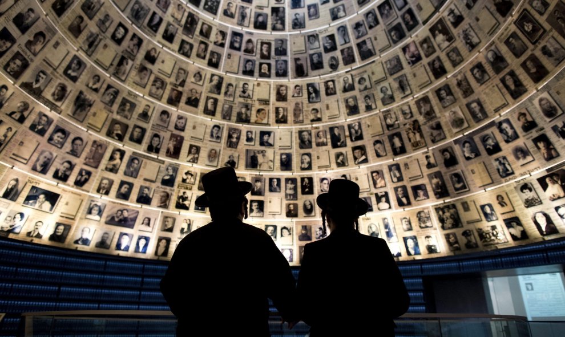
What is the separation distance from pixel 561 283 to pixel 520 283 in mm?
1121

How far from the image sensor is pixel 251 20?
15656 millimetres

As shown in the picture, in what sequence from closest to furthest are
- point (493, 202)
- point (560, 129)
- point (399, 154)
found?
point (560, 129) < point (493, 202) < point (399, 154)

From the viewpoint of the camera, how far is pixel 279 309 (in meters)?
2.48

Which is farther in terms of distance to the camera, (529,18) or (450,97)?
(450,97)

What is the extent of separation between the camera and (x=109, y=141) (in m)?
12.9

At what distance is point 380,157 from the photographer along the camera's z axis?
1432 cm

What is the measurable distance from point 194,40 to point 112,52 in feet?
11.1

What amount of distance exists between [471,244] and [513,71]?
19.0 feet

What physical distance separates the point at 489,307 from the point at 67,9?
1718 cm

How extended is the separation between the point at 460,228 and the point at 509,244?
62.0 inches

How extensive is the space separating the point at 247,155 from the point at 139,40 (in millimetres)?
6263

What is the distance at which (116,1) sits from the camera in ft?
40.6

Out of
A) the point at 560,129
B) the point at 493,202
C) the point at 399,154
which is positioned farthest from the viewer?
the point at 399,154

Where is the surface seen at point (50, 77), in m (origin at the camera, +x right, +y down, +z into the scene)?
(-7.49, -2.95, 11.19)

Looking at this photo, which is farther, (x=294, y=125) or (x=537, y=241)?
(x=294, y=125)

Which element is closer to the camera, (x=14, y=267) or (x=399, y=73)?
(x=14, y=267)

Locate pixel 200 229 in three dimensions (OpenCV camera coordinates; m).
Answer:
(-0.63, 0.47, 2.67)

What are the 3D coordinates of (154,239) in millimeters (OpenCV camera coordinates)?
(-5055, 2792, 13664)

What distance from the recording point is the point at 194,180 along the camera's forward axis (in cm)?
1471

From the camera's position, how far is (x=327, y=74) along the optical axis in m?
15.5

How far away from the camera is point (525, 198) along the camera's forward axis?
10570mm

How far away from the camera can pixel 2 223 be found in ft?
33.2
